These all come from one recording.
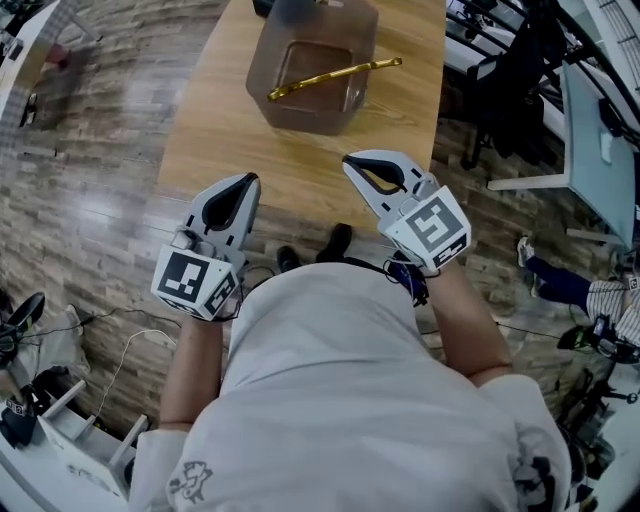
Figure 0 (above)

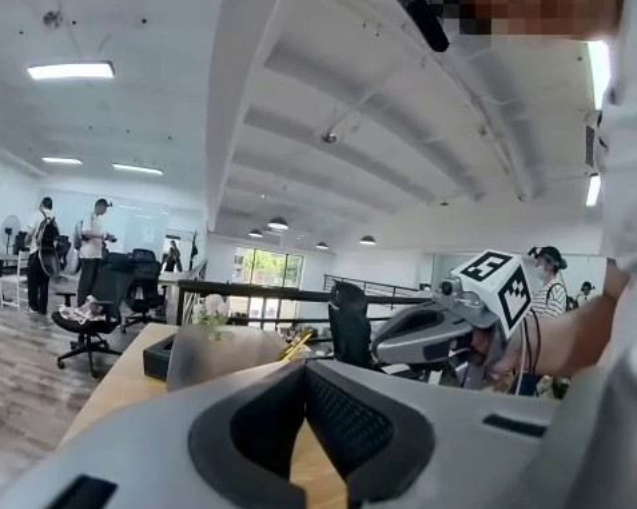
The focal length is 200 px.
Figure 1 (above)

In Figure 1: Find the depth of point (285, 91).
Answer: The camera's distance to point (285, 91) comes out to 2.53 m.
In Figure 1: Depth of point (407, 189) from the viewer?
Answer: The z-distance from the camera to point (407, 189) is 4.93 m.
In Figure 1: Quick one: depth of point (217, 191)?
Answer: The image puts point (217, 191) at a depth of 2.75 m.
